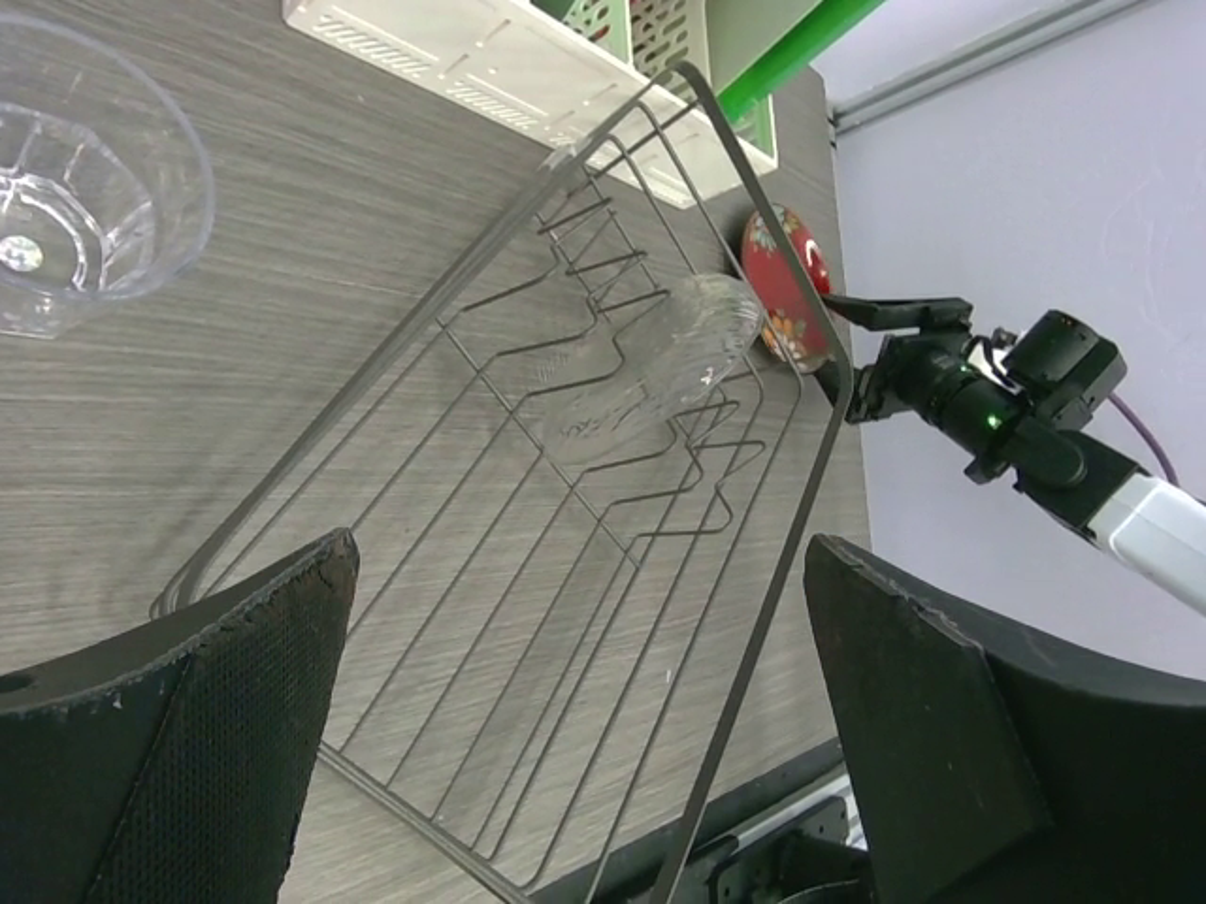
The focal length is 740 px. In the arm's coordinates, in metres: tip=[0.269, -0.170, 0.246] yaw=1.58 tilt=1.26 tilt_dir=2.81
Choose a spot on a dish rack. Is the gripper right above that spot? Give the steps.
Dish rack: at (530, 635)
Where the gripper would land: (192, 589)
Offset right in the image ≈ 0.184 m
Offset up in the image ≈ -0.019 m
Image right, in the arm's axes = (cos(yaw), sin(yaw)) = (cos(1.58), sin(1.58)) = (-0.009, 1.000)
Image up, in the arm's axes = (-sin(yaw), cos(yaw)) = (-1.000, -0.009)
Move = offset right × image right + offset up × image up = 0.184 × (-0.009, 1.000) + (-0.019) × (-1.000, -0.009) = (0.017, 0.184) m
New position = tip + move = (0.269, -0.170) + (0.017, 0.184) = (0.286, 0.014) m
Length of the move = √(0.017² + 0.184²) = 0.185 m
Lined up (within 0.02 m)? 0.185 ≥ 0.02, so no
